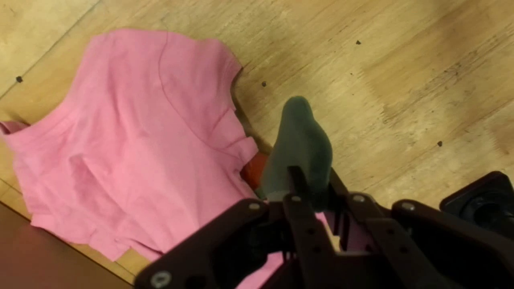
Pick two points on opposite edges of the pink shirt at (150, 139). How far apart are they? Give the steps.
Real size ~ 22.9 cm
Endpoints: (19, 182), (234, 112)
Apparent size = sqrt((234 - 19)**2 + (182 - 112)**2) = 226 px
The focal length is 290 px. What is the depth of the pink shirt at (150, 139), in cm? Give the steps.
Depth = focal length * real size / apparent size = 290 * 22.9 / 226 = 29.4 cm
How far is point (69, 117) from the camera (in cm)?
27.1
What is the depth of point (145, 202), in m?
0.295
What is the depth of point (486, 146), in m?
0.316
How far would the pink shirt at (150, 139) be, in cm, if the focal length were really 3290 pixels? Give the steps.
Depth = focal length * real size / apparent size = 3290 * 22.9 / 226 = 333.4 cm
